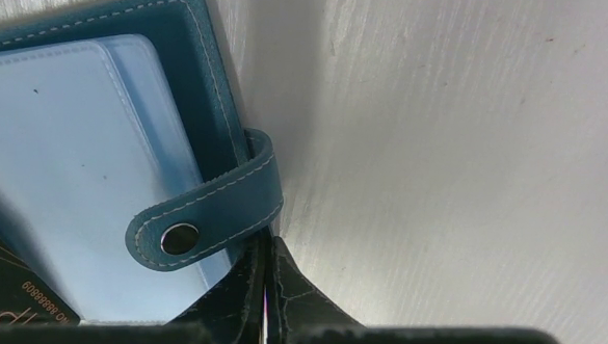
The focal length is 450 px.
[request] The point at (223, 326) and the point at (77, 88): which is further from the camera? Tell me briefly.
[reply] The point at (77, 88) is further away.
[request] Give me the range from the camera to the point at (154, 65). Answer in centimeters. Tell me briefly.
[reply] I'd estimate 10.1 cm.
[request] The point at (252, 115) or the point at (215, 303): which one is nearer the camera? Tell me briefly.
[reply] The point at (215, 303), I think.
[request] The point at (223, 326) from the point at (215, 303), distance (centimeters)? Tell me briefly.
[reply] About 1.2 cm, straight-line.
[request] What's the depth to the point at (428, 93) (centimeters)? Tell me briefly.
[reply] Somewhere near 12.9 cm.
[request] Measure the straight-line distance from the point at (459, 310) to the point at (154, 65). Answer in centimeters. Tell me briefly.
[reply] Just about 15.3 cm.
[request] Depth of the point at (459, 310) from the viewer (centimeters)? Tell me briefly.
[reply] 18.6 cm, roughly.
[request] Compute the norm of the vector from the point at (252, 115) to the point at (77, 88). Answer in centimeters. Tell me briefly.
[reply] Just about 4.5 cm.
